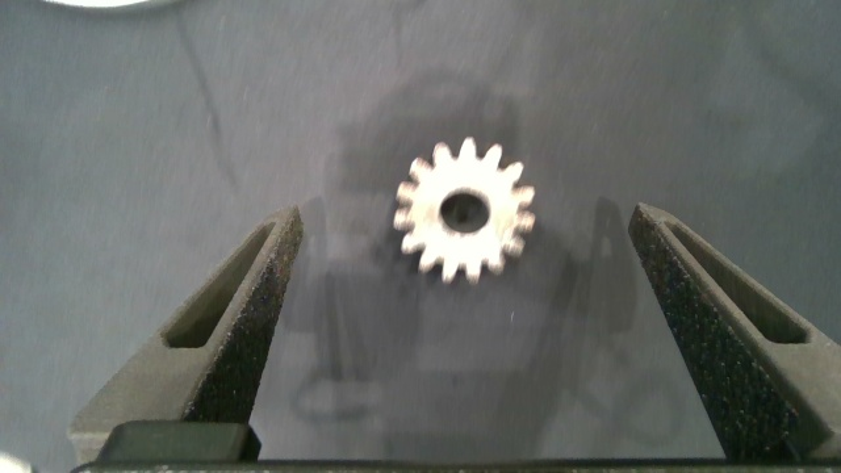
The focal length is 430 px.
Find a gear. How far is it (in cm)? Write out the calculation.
Location: (463, 217)
Edge pixels: (462, 268), (468, 138)
Apparent span = √((468 − 462)² + (268 − 138)²) = 130 px
Actual span ≈ 3.8 cm
Depth = focal length × actual span / apparent span = 430 × 3.8 / 130 = 12.6 cm
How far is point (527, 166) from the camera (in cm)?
14.7
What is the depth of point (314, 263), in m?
0.158
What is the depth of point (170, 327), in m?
0.081
